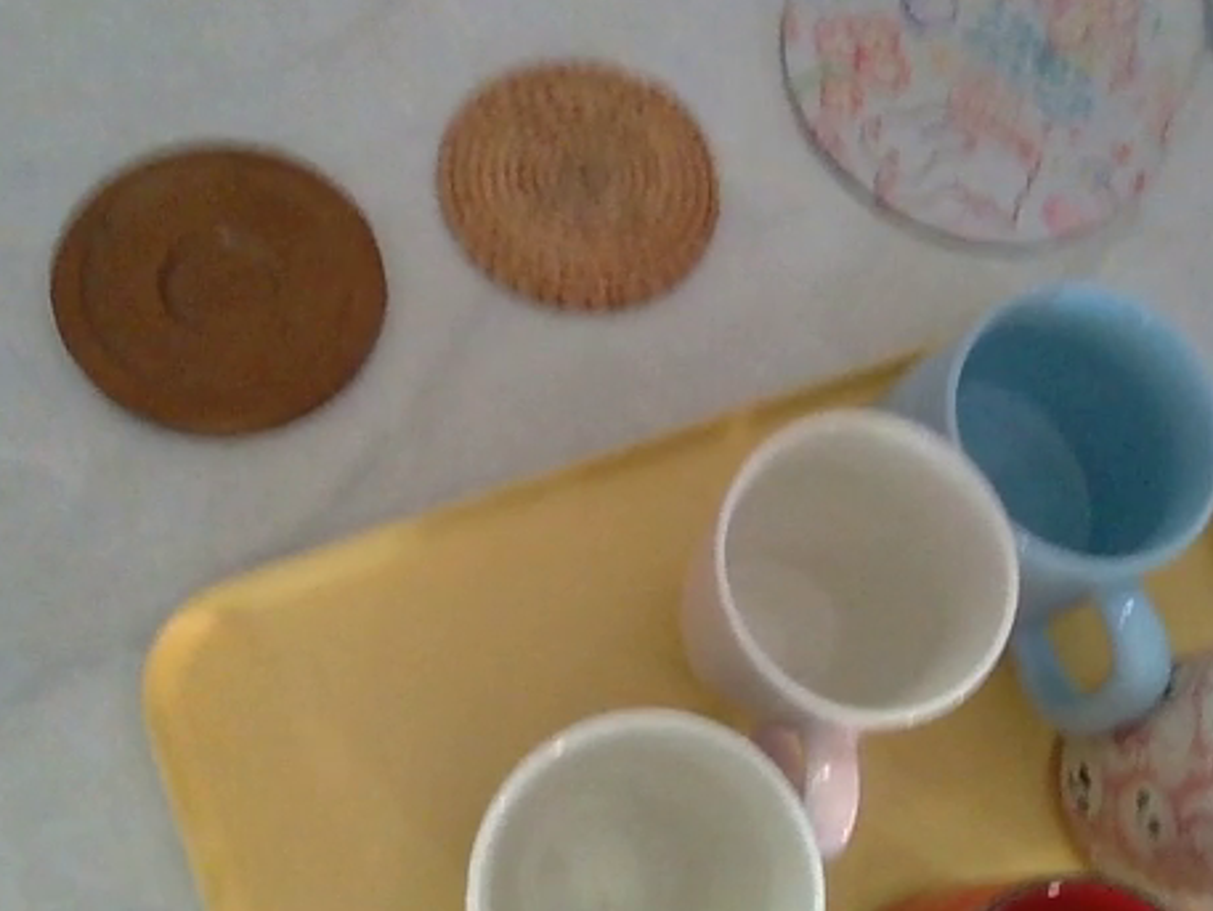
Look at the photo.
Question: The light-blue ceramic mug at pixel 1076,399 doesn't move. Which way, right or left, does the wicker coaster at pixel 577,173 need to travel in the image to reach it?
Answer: Right.

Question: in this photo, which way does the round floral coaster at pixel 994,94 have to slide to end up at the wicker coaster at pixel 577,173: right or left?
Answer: Left.

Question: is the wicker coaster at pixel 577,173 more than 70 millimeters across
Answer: Yes.

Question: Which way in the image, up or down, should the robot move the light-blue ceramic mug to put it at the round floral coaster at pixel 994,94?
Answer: Up.

